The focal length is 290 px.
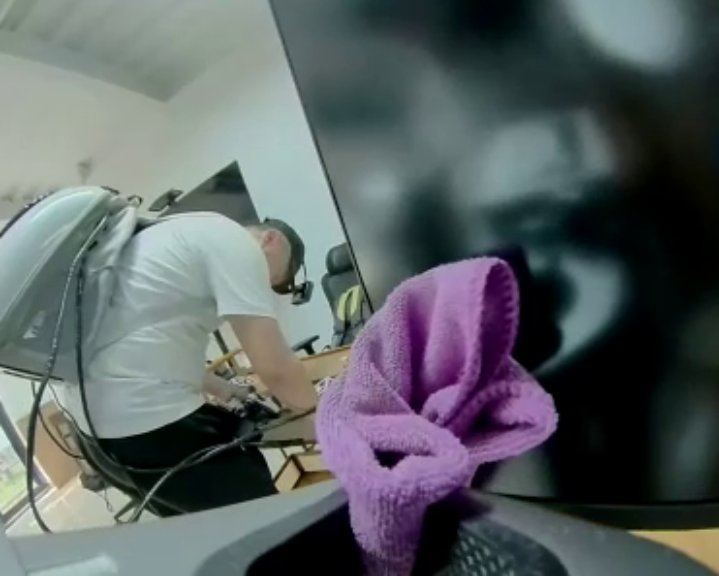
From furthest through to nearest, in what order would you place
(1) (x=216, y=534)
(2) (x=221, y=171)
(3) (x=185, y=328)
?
(2) (x=221, y=171) > (3) (x=185, y=328) > (1) (x=216, y=534)

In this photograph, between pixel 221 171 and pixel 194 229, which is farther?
pixel 221 171

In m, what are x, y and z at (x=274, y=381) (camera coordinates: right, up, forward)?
(-0.180, -0.188, 0.578)

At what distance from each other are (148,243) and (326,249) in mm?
1311

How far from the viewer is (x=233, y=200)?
59.34 inches

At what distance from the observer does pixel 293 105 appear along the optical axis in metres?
1.714

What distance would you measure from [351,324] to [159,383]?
1.052m

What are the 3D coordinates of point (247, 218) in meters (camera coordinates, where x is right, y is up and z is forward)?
(-0.580, 0.367, 1.499)

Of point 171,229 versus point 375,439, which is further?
point 171,229

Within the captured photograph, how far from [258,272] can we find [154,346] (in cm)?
25.1

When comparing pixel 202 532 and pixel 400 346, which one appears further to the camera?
pixel 400 346

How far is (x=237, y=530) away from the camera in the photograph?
0.188ft

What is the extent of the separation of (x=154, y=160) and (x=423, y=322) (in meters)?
2.623

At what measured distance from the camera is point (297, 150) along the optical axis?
69.02 inches

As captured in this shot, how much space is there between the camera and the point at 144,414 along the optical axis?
1.475 feet

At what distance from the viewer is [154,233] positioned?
1.785ft

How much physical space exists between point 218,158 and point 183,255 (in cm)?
165.6

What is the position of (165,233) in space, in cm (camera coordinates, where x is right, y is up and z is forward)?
(-38.9, 11.8, 55.0)

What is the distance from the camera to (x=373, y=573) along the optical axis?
0.068 meters

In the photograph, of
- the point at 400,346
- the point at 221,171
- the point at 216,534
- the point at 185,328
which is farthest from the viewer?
the point at 221,171

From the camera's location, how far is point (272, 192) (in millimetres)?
1829

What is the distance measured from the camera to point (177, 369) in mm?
522

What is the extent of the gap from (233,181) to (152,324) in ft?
3.939
